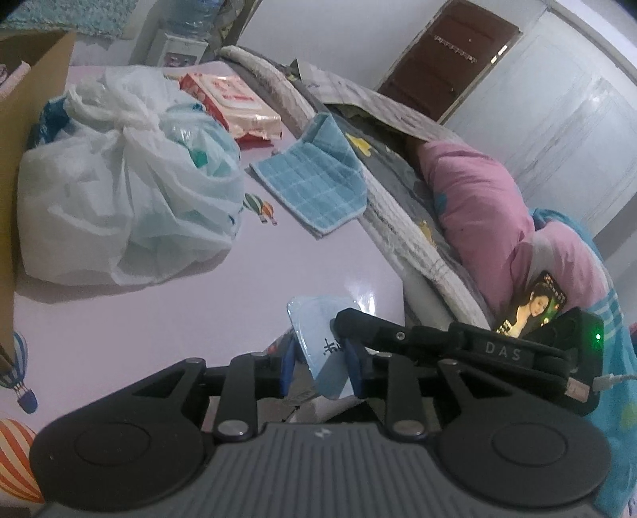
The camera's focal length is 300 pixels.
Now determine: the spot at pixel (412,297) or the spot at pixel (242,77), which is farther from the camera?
The spot at pixel (242,77), it's more distant.
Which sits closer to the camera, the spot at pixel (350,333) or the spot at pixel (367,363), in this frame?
The spot at pixel (367,363), I think.
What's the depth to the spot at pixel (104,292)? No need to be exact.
Maybe 179 millimeters.
